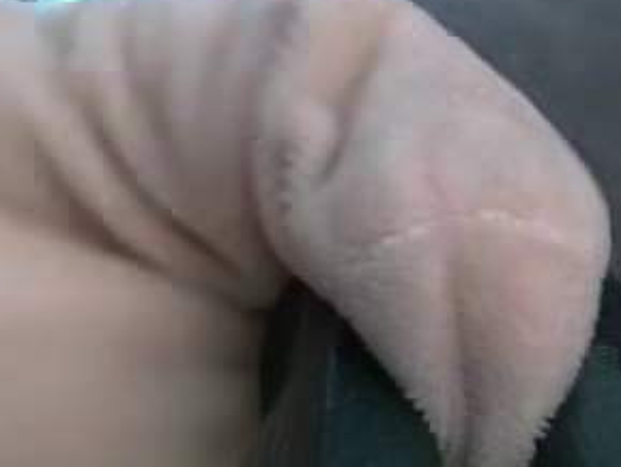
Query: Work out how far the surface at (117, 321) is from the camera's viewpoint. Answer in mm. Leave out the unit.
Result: 103
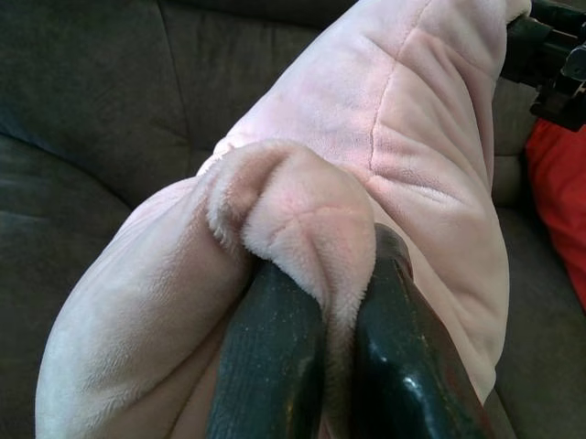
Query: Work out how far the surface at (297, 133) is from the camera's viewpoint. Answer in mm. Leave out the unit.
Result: 147
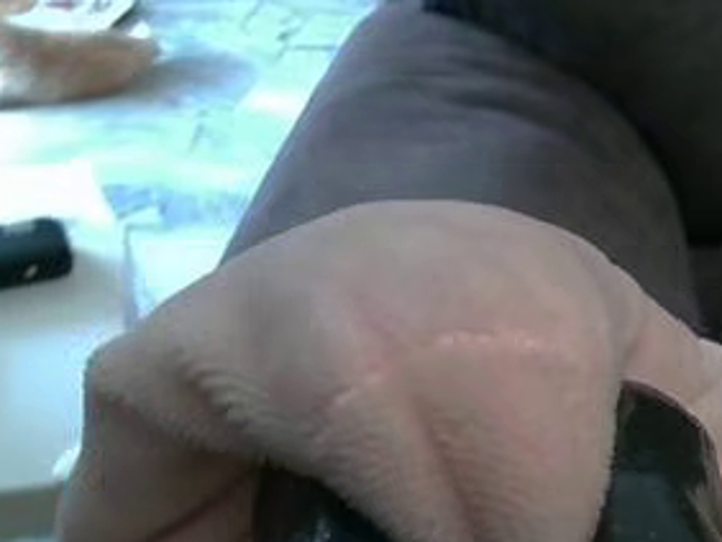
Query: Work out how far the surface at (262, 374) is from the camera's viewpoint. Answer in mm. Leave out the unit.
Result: 73
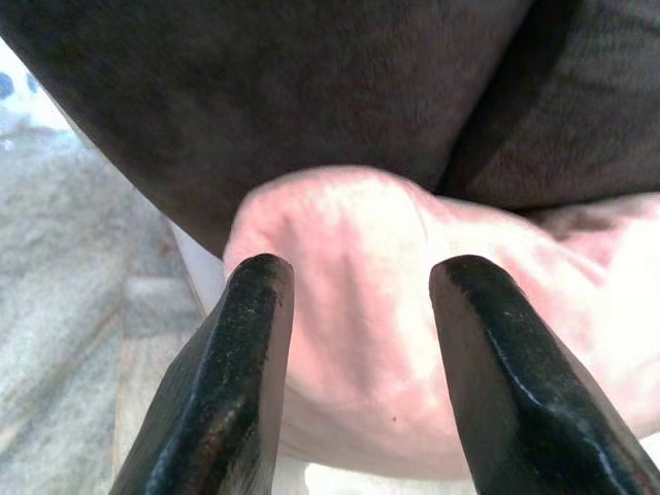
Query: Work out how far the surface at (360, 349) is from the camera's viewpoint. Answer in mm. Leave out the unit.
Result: 173
